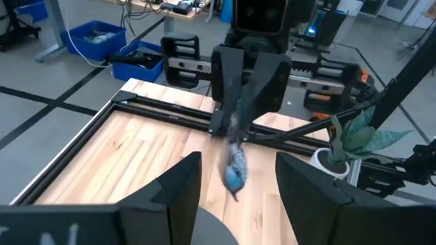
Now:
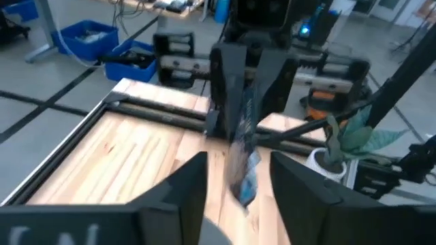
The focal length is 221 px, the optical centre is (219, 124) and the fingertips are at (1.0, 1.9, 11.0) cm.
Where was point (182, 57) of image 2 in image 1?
[187, 59]
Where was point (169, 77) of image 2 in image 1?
[175, 78]
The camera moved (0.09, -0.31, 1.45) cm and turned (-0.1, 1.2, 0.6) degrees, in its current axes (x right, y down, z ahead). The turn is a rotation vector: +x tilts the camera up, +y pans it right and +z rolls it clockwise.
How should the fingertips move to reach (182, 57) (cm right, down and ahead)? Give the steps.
Same point in image 1: (187, 59)
Lens distortion: small
Without the rotation = (187, 59) rotated by (0.1, -1.2, -0.6) degrees = (182, 59)
Disparity in y = 59 - 57 = 2 px, too small to triangulate
Depth ~ 20.5 cm
Right of the camera = (x - centre x) * depth / focal length = (182 - 219) * 20.5 / 221 = -3.4 cm
Down from the camera = (y - centre y) * depth / focal length = (57 - 124) * 20.5 / 221 = -6.2 cm
From the fingertips = (right, down, depth) - fingertips = (-3.4, -6.2, 20.5) - (1.0, 1.9, 11.0) = (-4.4, -8.1, 9.5) cm
Is that point where the fingertips would close? no
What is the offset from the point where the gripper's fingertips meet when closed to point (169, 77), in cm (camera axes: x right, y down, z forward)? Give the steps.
Same point in image 1: (175, 78)
Lens distortion: small
Without the rotation = (175, 78) rotated by (0.1, -1.2, -0.6) degrees = (170, 78)
Disparity in x = 170 - 169 = 1 px, too small to triangulate
Depth ~ 22.7 cm
Right of the camera = (x - centre x) * depth / focal length = (169 - 219) * 22.7 / 221 = -5.1 cm
Down from the camera = (y - centre y) * depth / focal length = (77 - 124) * 22.7 / 221 = -4.8 cm
From the fingertips = (right, down, depth) - fingertips = (-5.1, -4.8, 22.7) - (1.0, 1.9, 11.0) = (-6.1, -6.7, 11.7) cm
Is that point where the fingertips would close? no
